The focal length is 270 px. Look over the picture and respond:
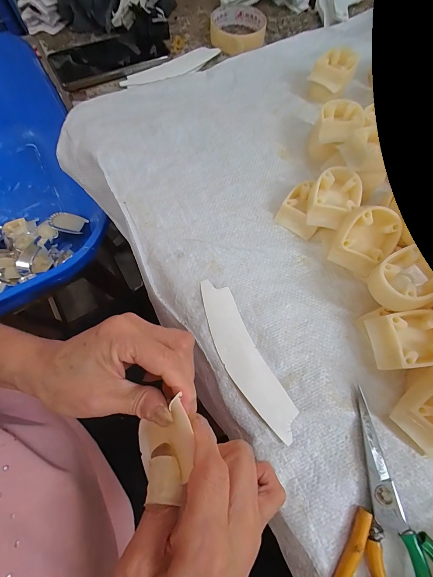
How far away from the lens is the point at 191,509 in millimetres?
129

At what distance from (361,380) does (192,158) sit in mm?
307

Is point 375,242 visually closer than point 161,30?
Yes

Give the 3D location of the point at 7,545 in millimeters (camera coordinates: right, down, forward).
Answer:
(-129, 159, 164)

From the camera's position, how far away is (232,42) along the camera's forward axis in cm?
40.4

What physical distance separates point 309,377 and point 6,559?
0.239 meters

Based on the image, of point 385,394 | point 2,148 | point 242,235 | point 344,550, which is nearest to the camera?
point 344,550

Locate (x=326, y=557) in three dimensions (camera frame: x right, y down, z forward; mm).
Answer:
(81, 198, 195)

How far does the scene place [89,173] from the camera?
33.1cm

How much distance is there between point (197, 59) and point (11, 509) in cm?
55.4

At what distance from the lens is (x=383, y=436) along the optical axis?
0.223 meters

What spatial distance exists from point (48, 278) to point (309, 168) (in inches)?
14.84

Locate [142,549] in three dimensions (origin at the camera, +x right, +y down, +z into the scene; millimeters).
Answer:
(-38, 132, 134)

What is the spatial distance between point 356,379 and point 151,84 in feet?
1.468

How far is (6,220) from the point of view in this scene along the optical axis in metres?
0.585

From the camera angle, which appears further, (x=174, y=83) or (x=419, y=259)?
(x=174, y=83)

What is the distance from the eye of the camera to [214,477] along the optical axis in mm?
134

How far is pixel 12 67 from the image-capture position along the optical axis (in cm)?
55.0

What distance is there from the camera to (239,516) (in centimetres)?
14.3

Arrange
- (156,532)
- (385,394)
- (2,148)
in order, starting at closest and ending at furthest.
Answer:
1. (156,532)
2. (385,394)
3. (2,148)

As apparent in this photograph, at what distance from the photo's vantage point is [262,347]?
249 mm

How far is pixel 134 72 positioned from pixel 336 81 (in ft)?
0.930
